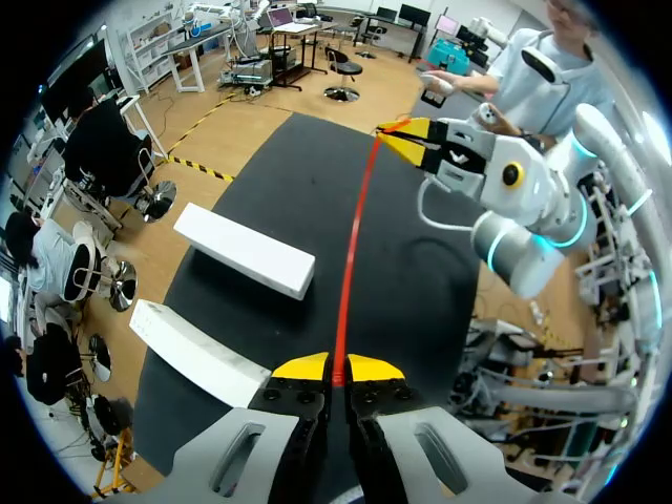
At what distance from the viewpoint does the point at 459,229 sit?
0.534 metres

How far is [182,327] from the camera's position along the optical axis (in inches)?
12.42

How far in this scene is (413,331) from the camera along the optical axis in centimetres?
44.3

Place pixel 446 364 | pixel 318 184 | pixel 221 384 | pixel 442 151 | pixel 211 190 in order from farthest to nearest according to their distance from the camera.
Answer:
pixel 211 190 > pixel 318 184 > pixel 446 364 > pixel 221 384 > pixel 442 151

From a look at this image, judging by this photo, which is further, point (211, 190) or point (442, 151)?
point (211, 190)

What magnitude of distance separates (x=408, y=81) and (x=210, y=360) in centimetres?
349.5

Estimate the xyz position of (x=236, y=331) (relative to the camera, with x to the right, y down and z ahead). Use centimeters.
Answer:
(-20.7, 14.3, 39.3)

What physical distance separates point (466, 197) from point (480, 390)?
1033 mm

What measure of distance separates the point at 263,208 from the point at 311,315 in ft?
0.873

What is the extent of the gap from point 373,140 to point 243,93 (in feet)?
7.168

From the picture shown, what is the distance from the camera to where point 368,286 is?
46.2 centimetres

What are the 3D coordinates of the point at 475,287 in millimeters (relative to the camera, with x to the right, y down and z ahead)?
(347, 71, 500)

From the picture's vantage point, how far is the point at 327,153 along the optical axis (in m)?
0.565

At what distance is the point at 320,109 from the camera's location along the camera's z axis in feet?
5.761

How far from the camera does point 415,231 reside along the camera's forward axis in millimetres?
522

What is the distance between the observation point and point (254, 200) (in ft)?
1.608

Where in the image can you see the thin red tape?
[352, 242]

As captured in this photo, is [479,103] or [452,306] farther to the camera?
[479,103]
